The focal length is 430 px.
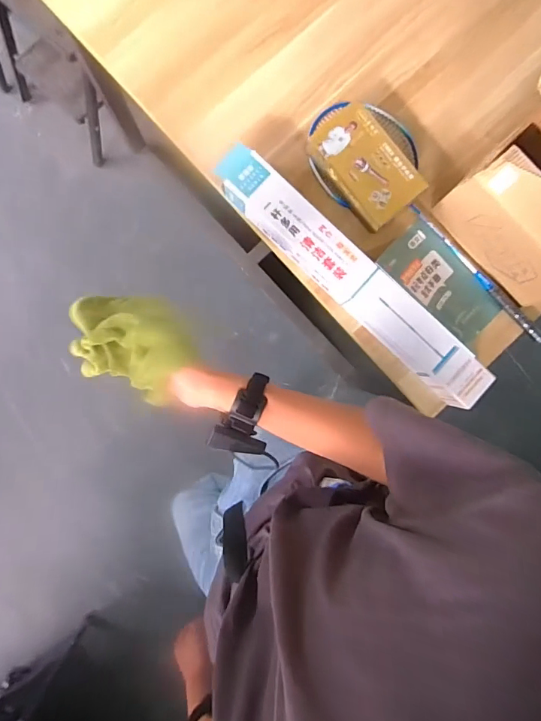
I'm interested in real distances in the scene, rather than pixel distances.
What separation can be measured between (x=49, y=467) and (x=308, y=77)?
1.560 metres

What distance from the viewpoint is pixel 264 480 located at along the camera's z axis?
64.7 cm

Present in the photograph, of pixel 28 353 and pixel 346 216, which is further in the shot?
pixel 28 353

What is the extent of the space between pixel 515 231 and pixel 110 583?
176.8 cm

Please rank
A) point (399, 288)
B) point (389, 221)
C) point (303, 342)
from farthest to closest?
1. point (303, 342)
2. point (389, 221)
3. point (399, 288)

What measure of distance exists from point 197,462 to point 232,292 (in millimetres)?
701

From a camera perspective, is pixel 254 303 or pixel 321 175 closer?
pixel 321 175

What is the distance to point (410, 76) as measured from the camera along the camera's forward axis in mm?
869

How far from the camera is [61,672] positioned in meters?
1.280

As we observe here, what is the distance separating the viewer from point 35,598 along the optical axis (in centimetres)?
161.2

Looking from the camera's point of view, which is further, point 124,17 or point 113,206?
point 113,206

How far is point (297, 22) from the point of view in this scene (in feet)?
2.882

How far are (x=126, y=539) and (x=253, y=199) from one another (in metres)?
1.455

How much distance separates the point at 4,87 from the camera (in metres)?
1.483

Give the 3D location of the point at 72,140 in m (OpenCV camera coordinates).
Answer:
(-0.722, -0.804, 1.562)

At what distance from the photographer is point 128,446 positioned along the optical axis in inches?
67.49

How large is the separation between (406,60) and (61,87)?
1139mm

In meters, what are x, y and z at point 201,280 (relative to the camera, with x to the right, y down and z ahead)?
(-0.250, -0.291, 1.556)

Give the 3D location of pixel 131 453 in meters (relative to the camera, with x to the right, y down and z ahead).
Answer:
(-0.557, 0.373, 1.718)

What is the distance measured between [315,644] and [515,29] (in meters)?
1.145

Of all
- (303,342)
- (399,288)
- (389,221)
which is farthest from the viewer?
(303,342)

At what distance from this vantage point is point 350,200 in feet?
2.755

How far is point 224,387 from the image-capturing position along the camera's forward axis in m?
0.501
